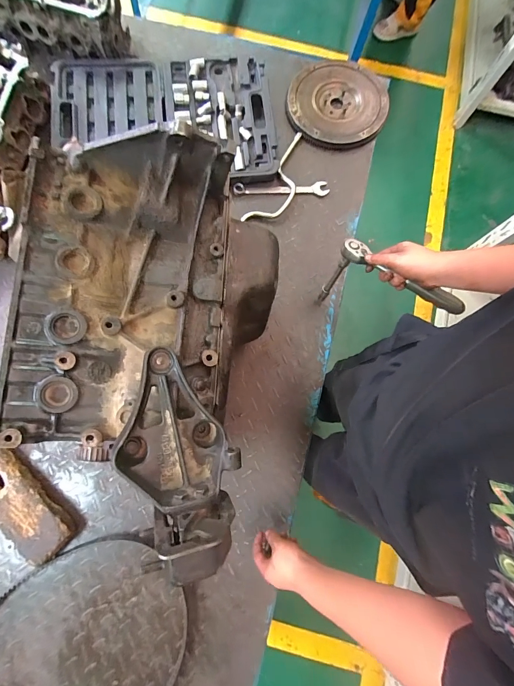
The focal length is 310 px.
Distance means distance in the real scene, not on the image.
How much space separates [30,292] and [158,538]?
354 mm

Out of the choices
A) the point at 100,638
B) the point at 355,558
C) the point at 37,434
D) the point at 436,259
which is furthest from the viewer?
the point at 355,558

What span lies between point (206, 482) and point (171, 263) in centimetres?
31.0

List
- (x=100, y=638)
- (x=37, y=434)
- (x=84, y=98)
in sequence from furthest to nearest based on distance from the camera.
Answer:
(x=84, y=98)
(x=100, y=638)
(x=37, y=434)

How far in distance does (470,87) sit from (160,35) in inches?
64.34

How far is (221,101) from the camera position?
0.806m

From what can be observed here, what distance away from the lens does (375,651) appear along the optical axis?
346 millimetres

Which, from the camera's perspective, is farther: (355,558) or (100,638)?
(355,558)

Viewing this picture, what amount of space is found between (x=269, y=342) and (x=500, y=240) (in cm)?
103.5

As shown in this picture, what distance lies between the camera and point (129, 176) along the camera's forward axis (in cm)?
47.0

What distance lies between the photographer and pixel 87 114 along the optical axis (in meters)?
0.790

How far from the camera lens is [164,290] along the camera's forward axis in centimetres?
45.2

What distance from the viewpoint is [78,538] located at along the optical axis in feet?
1.966

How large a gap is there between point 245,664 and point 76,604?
343 mm

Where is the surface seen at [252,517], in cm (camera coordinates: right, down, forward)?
(-1.0, 36.1, 62.8)

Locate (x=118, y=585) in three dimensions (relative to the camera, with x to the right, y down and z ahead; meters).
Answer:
(-0.272, 0.475, 0.584)

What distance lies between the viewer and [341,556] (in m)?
1.226

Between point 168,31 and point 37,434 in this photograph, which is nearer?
point 37,434

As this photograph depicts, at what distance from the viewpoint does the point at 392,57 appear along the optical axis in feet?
6.674

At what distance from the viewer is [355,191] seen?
822mm

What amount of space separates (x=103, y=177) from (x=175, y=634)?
2.680 ft

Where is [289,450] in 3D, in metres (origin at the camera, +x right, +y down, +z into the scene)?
(0.070, 0.237, 0.671)
